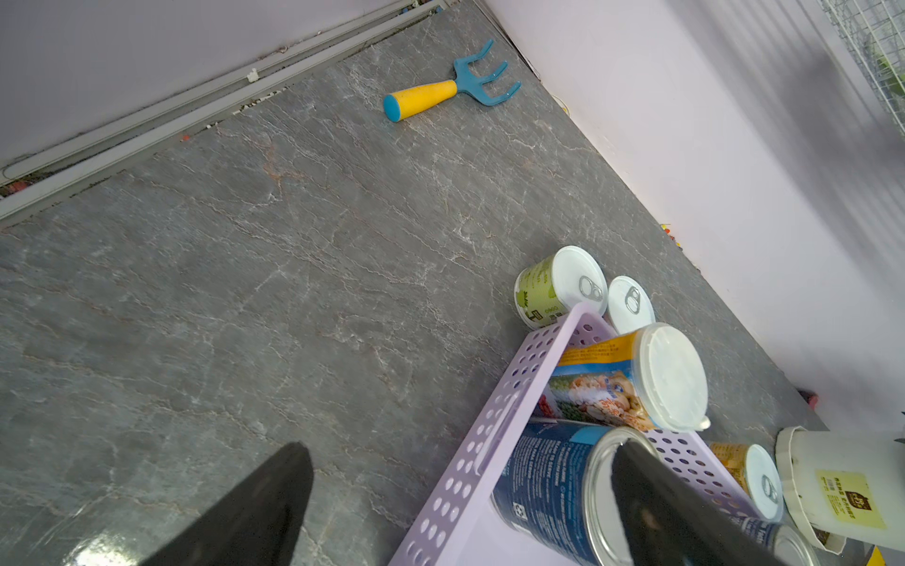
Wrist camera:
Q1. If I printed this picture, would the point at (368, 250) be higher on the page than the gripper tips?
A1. yes

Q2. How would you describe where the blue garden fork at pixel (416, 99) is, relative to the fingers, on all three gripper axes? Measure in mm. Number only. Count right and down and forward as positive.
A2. -43, -95, 330

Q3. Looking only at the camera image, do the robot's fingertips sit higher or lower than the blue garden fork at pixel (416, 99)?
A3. lower

